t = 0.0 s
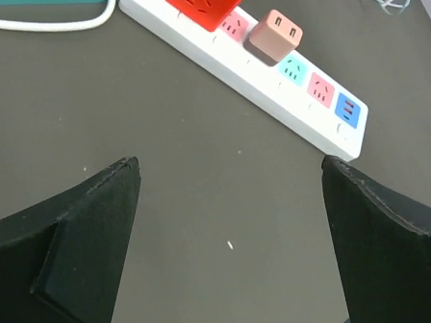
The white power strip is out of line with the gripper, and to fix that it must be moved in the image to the left.
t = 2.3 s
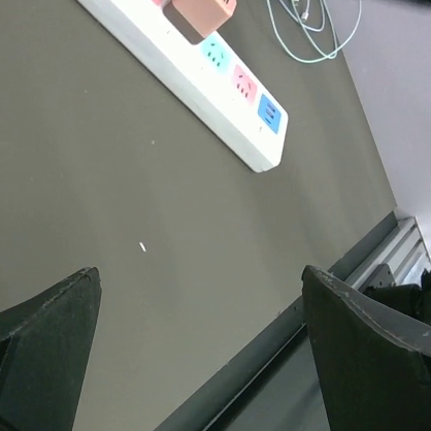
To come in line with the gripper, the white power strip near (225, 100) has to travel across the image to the left.
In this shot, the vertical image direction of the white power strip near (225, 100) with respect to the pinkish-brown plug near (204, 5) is down.
